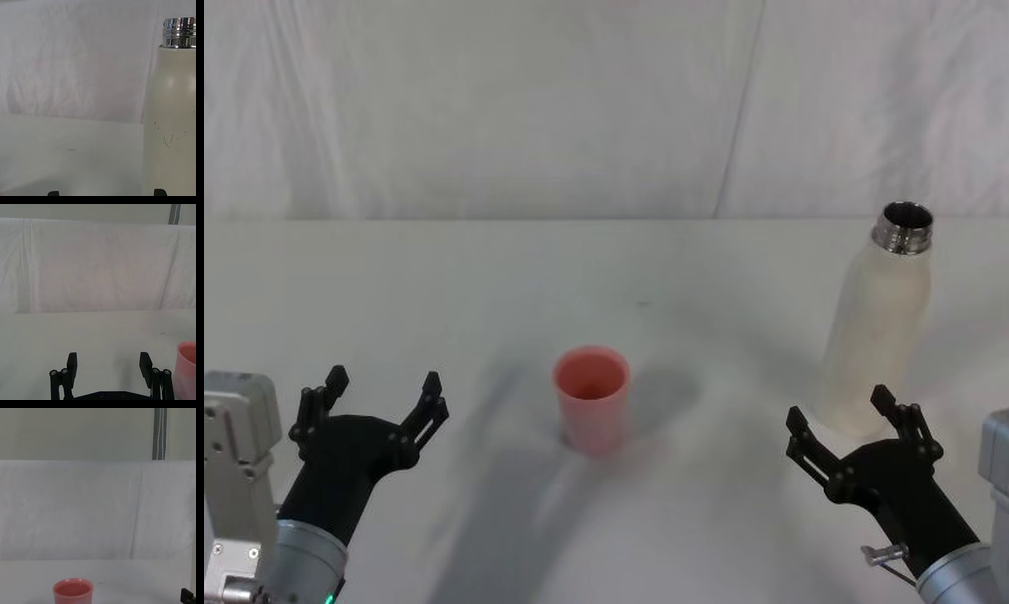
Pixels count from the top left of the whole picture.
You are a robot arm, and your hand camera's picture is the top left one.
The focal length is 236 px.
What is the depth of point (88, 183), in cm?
35.8
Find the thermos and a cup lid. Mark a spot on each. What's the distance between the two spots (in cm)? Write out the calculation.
Thermos: pixel (181, 130), depth ≈ 19.7 cm
Cup lid: pixel (190, 33), depth ≈ 18.5 cm
Difference in the image plane ≈ 7.8 cm
Depth difference = 19.7 - 18.5 = 1.2 cm
Straight-line distance = √(difference in the image plane² + depth difference²) = √(7.8² + 1.2²) = 7.9 cm
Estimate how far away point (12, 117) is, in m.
0.663
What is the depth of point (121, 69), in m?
0.604
